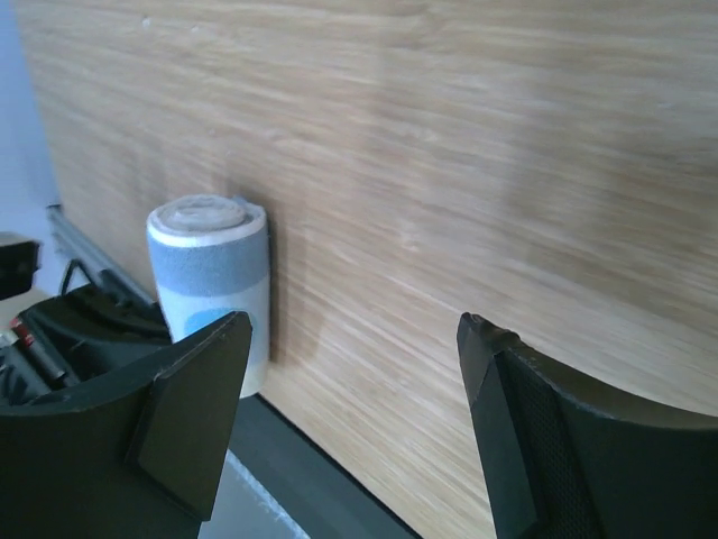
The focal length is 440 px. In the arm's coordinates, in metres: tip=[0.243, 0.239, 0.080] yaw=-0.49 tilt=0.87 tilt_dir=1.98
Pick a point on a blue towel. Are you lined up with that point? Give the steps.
Blue towel: at (208, 240)
Going straight down, the gripper lands at: (456, 269)
Gap right in the image ≈ -0.127 m
Gap up in the image ≈ -0.004 m
Image right, in the arm's axes = (cos(yaw), sin(yaw)) = (cos(-0.49), sin(-0.49)) = (0.882, -0.471)
Image up, in the arm's axes = (-sin(yaw), cos(yaw)) = (0.471, 0.882)
Move = gap right × image right + gap up × image up = -0.127 × (0.882, -0.471) + (-0.004) × (0.471, 0.882) = (-0.114, 0.056) m
Target = tip + move = (0.243, 0.239) + (-0.114, 0.056) = (0.129, 0.295) m
Distance to move = √((-0.114)² + 0.056²) = 0.127 m
Lined up (within 0.02 m)? 0.127 ≥ 0.02, so no
